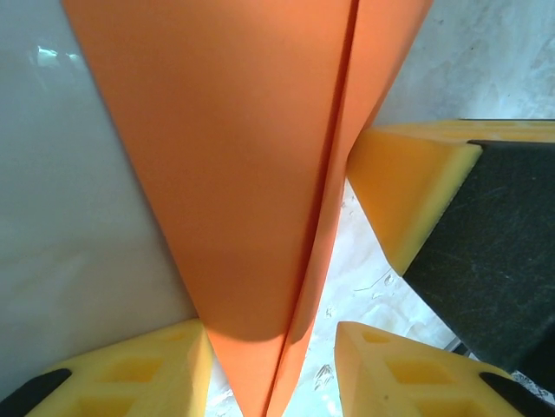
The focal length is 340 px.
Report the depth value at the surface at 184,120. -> About 6.8 centimeters from the camera.
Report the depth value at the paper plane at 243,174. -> About 8.2 centimeters from the camera.
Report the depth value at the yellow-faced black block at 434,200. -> About 7.0 centimeters from the camera.
